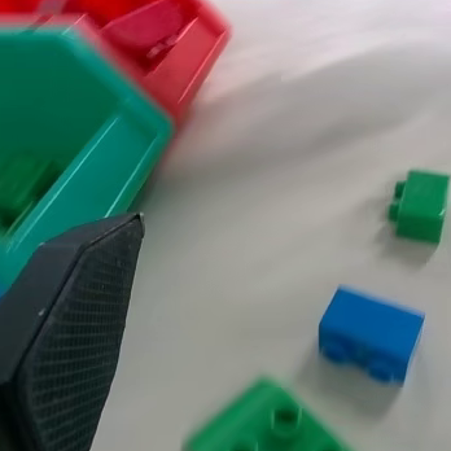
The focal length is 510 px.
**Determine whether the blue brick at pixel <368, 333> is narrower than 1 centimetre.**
nope

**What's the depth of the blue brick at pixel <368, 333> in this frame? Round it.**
~17 centimetres

